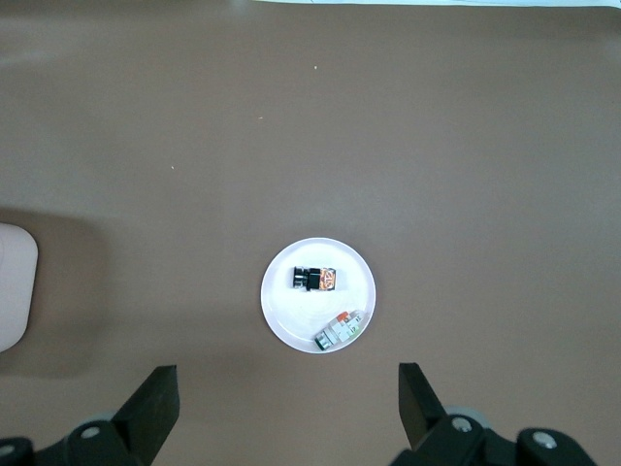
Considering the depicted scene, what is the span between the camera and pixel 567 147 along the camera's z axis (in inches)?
25.62

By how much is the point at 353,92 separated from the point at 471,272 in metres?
0.363

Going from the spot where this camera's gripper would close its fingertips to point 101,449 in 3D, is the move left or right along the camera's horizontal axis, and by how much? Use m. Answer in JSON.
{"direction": "left", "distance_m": 0.043}

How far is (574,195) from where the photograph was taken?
0.646 metres

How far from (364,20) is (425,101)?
0.576 ft

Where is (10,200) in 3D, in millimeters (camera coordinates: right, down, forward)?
(-489, -55, 601)

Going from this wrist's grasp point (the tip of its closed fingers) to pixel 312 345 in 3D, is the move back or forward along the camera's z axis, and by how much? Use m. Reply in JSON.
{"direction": "forward", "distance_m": 0.436}

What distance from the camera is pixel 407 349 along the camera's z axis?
618mm

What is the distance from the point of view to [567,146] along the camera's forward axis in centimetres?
65.1

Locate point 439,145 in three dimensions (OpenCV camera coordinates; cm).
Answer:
(21.6, -15.3, 64.0)

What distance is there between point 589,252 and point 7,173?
0.983 meters

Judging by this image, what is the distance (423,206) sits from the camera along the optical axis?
633 millimetres

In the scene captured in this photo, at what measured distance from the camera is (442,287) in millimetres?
627

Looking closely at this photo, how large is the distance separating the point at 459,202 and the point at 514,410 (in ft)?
1.180

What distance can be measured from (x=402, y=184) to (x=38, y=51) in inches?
25.31

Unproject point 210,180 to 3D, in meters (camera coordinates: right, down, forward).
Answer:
(-0.169, -0.090, 0.619)

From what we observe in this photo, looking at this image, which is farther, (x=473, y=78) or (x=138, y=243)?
(x=473, y=78)

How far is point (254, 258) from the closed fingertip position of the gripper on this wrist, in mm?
460

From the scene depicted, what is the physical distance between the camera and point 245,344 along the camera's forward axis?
1.991 ft

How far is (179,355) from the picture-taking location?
601mm

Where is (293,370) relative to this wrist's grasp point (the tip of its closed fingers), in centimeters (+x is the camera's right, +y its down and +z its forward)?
(-2.0, 16.1, 44.5)

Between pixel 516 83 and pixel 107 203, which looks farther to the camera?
pixel 516 83

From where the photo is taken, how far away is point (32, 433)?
1.911 feet

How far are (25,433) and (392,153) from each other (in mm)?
736
